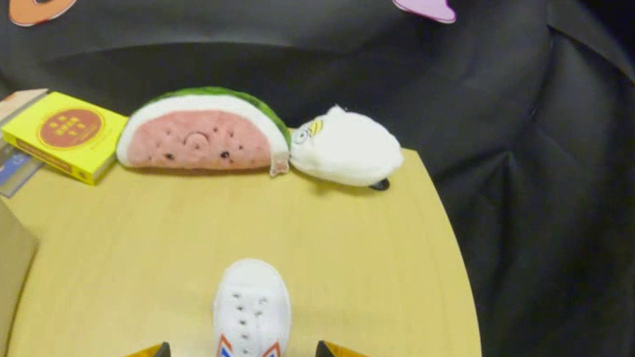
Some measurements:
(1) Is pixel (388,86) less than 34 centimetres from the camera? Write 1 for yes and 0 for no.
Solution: 0
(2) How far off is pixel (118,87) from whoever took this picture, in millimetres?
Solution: ~596 millimetres.
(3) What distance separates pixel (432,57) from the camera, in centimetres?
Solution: ~62.9 centimetres.
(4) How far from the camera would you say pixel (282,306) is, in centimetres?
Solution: ~25.3 centimetres.
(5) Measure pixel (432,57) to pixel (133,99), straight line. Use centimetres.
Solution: ~76.7 centimetres.
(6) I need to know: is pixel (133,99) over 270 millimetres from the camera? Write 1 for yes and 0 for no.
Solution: 1
